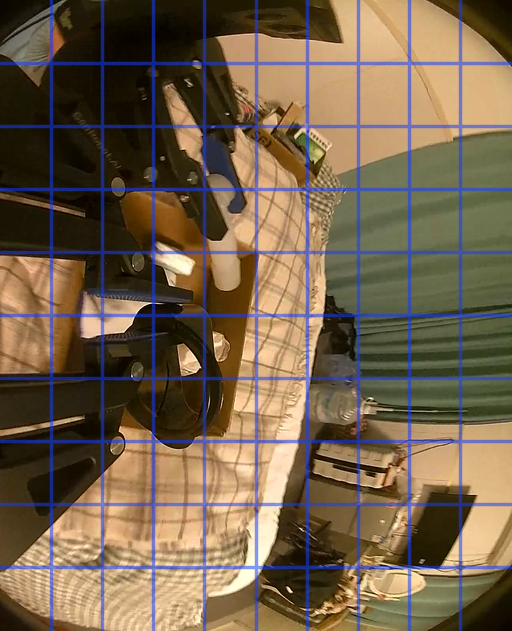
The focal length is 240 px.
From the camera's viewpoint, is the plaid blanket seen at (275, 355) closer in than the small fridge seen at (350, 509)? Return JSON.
{"answer": true}
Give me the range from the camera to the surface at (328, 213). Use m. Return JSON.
{"answer_m": 0.639}
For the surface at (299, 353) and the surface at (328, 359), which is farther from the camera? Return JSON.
{"answer": "surface at (328, 359)"}
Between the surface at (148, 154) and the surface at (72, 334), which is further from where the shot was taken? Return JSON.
{"answer": "surface at (72, 334)"}
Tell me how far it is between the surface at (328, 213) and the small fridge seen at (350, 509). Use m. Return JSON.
{"answer_m": 1.852}
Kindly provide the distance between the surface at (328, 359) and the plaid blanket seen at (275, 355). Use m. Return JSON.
{"answer_m": 1.488}
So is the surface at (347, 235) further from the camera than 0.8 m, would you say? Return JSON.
{"answer": true}
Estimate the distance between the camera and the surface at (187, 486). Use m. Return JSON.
{"answer_m": 0.257}
